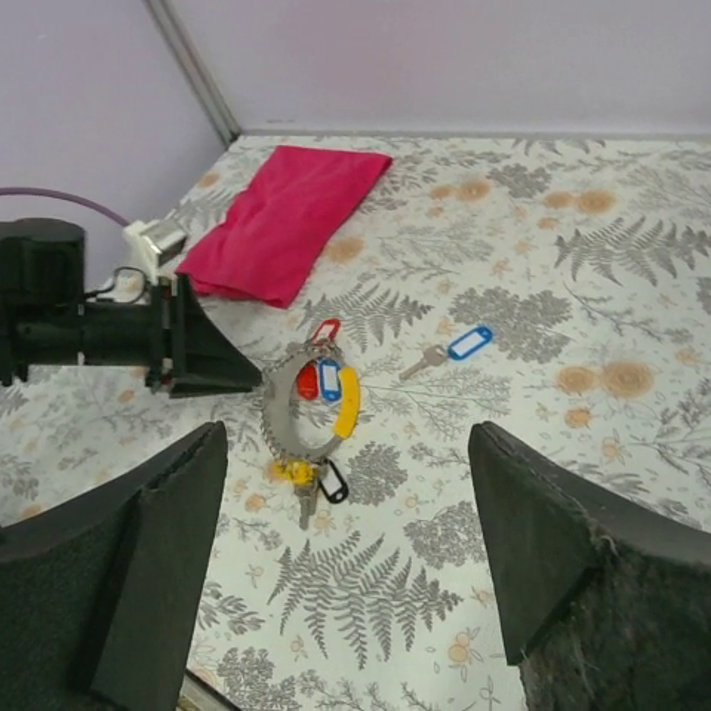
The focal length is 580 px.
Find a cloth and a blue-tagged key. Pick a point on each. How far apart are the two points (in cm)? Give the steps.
Cloth: at (259, 255), depth ~ 71.9 cm
Blue-tagged key: at (476, 339), depth ~ 56.6 cm
Gap across the image ~ 26.0 cm
Depth gap = 71.9 - 56.6 = 15.3 cm
Total distance = sqrt(gap across the image**2 + depth gap**2) = sqrt(26.0**2 + 15.3**2) = 30.2 cm
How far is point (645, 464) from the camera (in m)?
0.442
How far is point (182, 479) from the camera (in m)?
0.115
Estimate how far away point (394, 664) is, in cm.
41.4
